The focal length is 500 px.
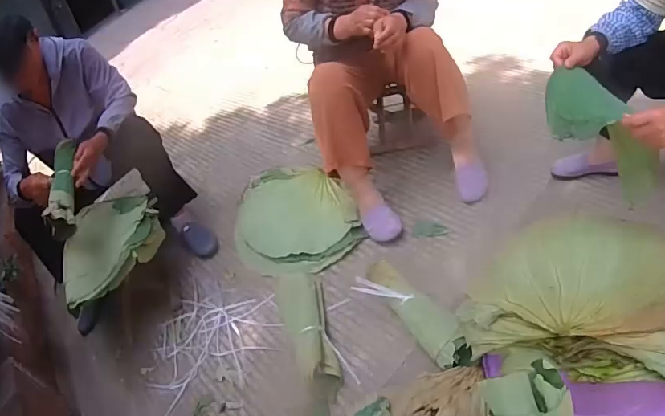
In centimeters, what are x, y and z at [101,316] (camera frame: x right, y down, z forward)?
(-93.7, 38.5, 176.1)

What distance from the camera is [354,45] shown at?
153.3 cm

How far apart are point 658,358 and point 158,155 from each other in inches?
64.05

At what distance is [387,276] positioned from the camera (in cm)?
129.4

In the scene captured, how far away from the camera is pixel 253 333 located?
4.558 ft

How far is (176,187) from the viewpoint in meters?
1.766

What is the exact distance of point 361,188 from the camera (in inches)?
56.64

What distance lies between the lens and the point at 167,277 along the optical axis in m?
1.698

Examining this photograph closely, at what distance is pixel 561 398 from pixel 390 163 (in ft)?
4.458

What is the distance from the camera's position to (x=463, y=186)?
147.3cm

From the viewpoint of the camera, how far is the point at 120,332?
5.439ft

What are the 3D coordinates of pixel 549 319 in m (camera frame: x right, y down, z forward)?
(0.350, 0.183, 0.736)

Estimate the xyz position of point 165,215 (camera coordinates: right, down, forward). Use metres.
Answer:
(-0.646, 0.019, 1.812)

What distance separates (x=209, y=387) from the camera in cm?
132.0
